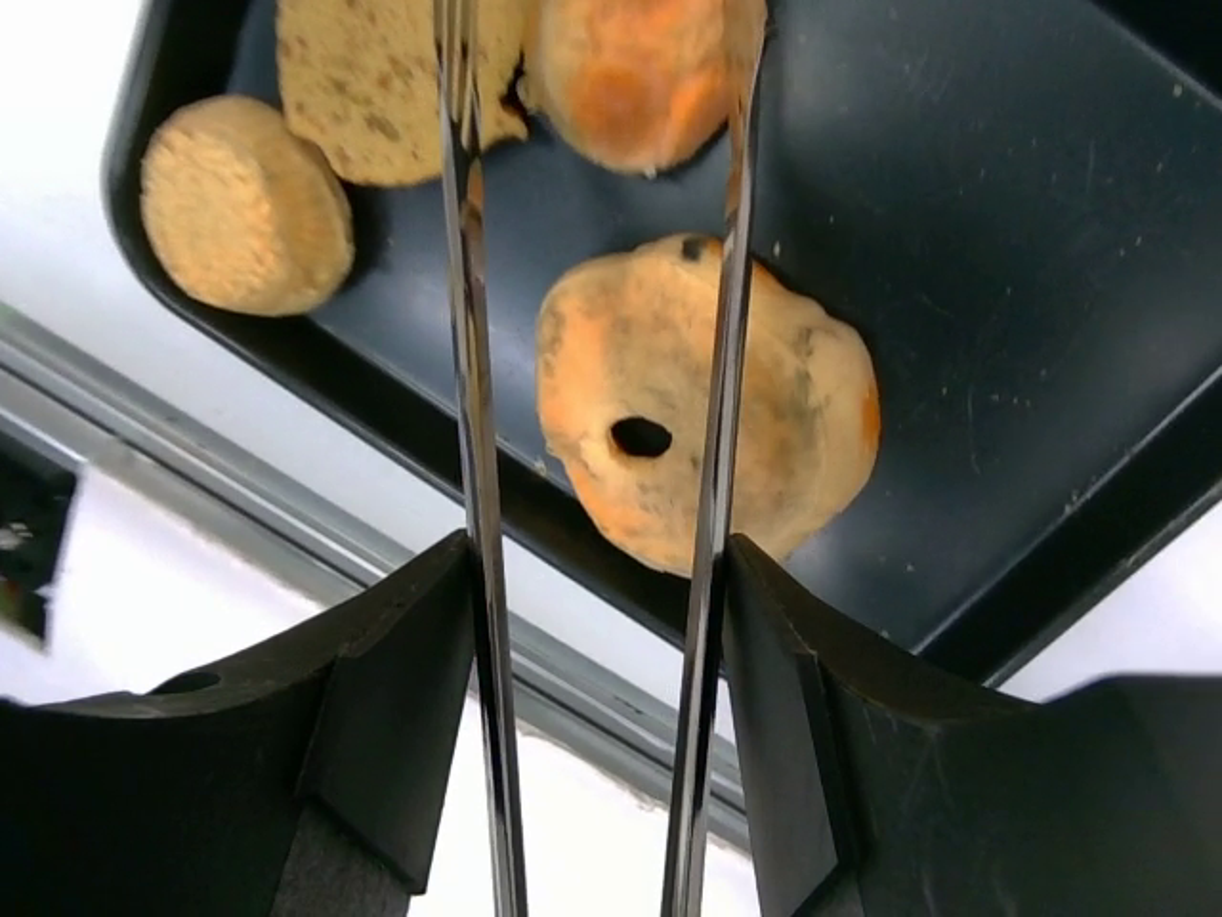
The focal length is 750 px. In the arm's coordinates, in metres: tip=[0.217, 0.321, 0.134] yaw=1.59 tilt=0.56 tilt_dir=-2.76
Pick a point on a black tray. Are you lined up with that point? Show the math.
Black tray: at (990, 172)
Where the gripper would land: (667, 428)
Gap right in the image ≈ 0.086 m
Gap up in the image ≈ 0.070 m
Image right, in the arm's axes = (cos(yaw), sin(yaw)) = (cos(1.59), sin(1.59)) = (-0.019, 1.000)
Image up, in the arm's axes = (-sin(yaw), cos(yaw)) = (-1.000, -0.019)
Move = gap right × image right + gap up × image up = 0.086 × (-0.019, 1.000) + 0.070 × (-1.000, -0.019) = (-0.072, 0.085) m
Target = tip + move = (0.217, 0.321) + (-0.072, 0.085) = (0.145, 0.406) m
Length of the move = √((-0.072)² + 0.085²) = 0.111 m
Lined up (within 0.02 m)? 0.111 ≥ 0.02, so no
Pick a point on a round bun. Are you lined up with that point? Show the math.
Round bun: at (243, 205)
Where the gripper would land: (667, 428)
Gap right in the image ≈ -0.130 m
Gap up in the image ≈ 0.062 m
Image right, in the arm's axes = (cos(yaw), sin(yaw)) = (cos(1.59), sin(1.59)) = (-0.019, 1.000)
Image up, in the arm's axes = (-sin(yaw), cos(yaw)) = (-1.000, -0.019)
Move = gap right × image right + gap up × image up = -0.130 × (-0.019, 1.000) + 0.062 × (-1.000, -0.019) = (-0.060, -0.131) m
Target = tip + move = (0.217, 0.321) + (-0.060, -0.131) = (0.157, 0.190) m
Length of the move = √((-0.060)² + (-0.131)²) = 0.144 m
Lined up (within 0.02 m)? 0.144 ≥ 0.02, so no
